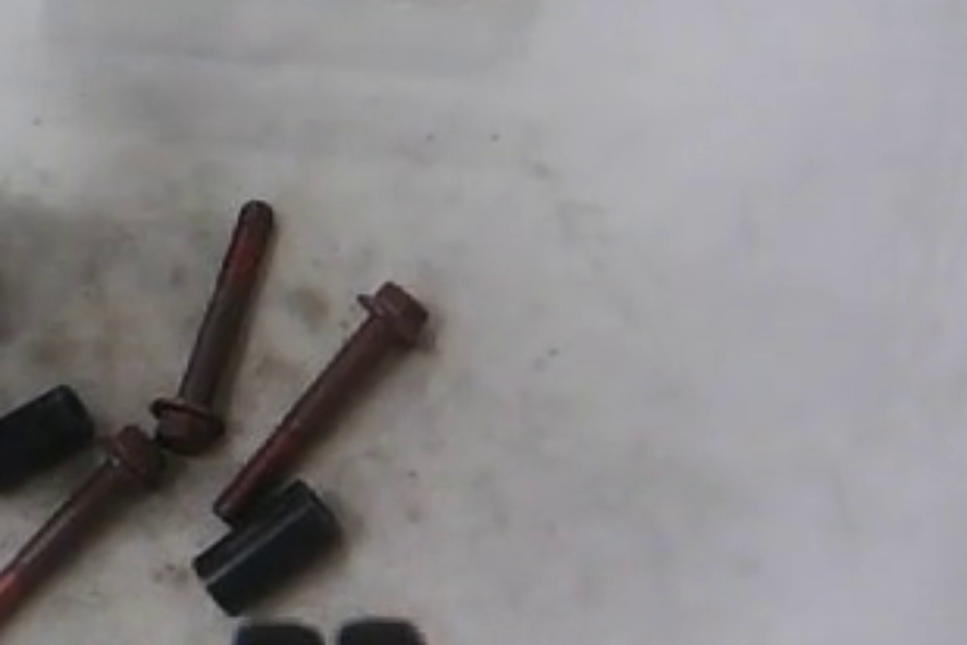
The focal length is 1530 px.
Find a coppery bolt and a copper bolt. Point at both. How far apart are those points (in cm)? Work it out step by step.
Coppery bolt: pixel (399, 320), depth: about 39.3 cm
Copper bolt: pixel (133, 468), depth: about 39.9 cm
Offset in the image plane: about 7.9 cm
Depth offset = 39.9 - 39.3 = 0.6 cm
Straight-line distance = sqrt(offset in the image plane^2 + depth offset^2) = sqrt(7.9^2 + 0.6^2) = 7.9 cm
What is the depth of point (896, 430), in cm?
35.2
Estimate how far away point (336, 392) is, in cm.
39.5
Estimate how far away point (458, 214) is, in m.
0.42
